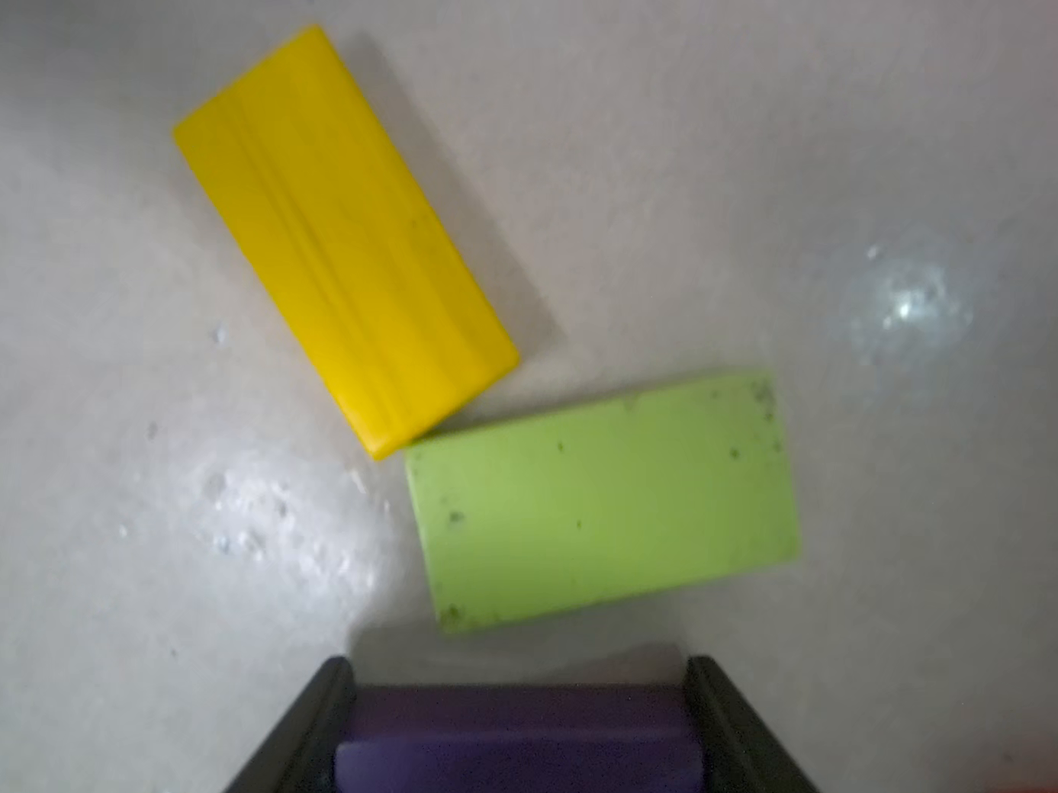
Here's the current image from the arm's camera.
Question: What would a ruler say the lime green block @ 633,495 is, lengthwise? Roughly is fine.
Answer: 0.06 m

Question: What depth does the camera see the lime green block @ 633,495 at? Roughly is fine.
Answer: 0.08 m

Question: Teleop here, how wide is the lime green block @ 633,495 so I can set the jaws? Roughly is fine.
Answer: 0.03 m

Question: The purple block @ 475,775 — depth? Roughly is fine.
Answer: 0.08 m

